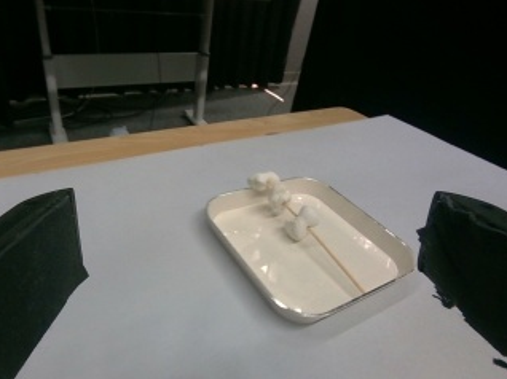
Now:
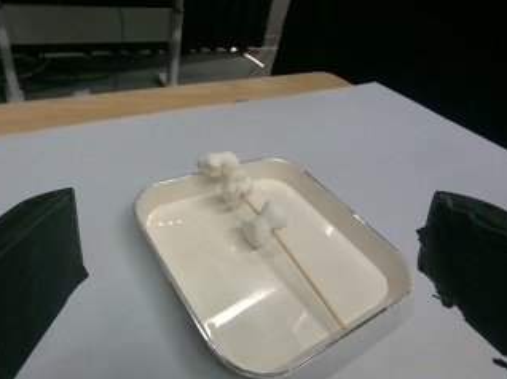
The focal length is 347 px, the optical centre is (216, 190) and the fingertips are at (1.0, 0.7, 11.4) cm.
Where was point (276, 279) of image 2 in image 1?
[313, 263]
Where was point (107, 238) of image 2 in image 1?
[187, 234]
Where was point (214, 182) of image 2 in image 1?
[260, 195]
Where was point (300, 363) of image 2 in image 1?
[333, 311]
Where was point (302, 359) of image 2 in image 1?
[334, 309]
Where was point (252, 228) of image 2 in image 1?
[293, 226]
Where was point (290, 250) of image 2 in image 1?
[323, 242]
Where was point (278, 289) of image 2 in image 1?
[314, 269]
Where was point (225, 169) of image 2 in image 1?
[269, 184]
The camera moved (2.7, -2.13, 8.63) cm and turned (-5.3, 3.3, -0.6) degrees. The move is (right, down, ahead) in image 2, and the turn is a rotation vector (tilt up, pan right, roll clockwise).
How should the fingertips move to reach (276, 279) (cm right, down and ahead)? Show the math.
Same point in image 1: (313, 263)
Lens distortion: small
Corrected for the turn = (313, 263) rotated by (5.3, -3.3, 0.6) degrees = (290, 230)
Parallax in y = 230 - 279 = -49 px
Pixels from centre = 230 - 190 = 40 px
Depth = (focal length * move down - pixels from centre * move ahead) / parallax = (347 * (-2.13) - 40 * 8.63) / (-49) = (-739.11 - 345.2) / (-49) = -1084.31 / (-49) = 22.1 cm
Right of the camera = (x - centre x) * depth / focal length = (276 - 216) * 22.1 / 347 = 3.8 cm
Down from the camera = (y - centre y) * depth / focal length = (279 - 190) * 22.1 / 347 = 5.7 cm
Offset = (right, down, depth) - fingertips = (3.8, 5.7, 22.1) - (1.0, 0.7, 11.4) = (2.8, 5.0, 10.7) cm
Is that point where the fingertips would close? no
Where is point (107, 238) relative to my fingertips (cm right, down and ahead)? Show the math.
Same point in image 1: (187, 234)
Lens distortion: small
Corrected for the turn = (187, 234) rotated by (5.3, -3.3, 0.6) degrees = (167, 201)
Parallax in x = 167 - 107 = 60 px
Pixels from centre = 167 - 216 = -49 px
Depth = (focal length * move right - pixels from centre * move ahead) / parallax = (347 * 2.7 - (-49) * 8.63) / 60 = (936.9 - (-422.87)) / 60 = 1359.77 / 60 = 22.7 cm
Right of the camera = (x - centre x) * depth / focal length = (107 - 216) * 22.7 / 347 = -7.1 cm
Down from the camera = (y - centre y) * depth / focal length = (238 - 190) * 22.7 / 347 = 3.1 cm
Offset = (right, down, depth) - fingertips = (-7.1, 3.1, 22.7) - (1.0, 0.7, 11.4) = (-8.1, 2.4, 11.3) cm
Is that point where the fingertips would close? no
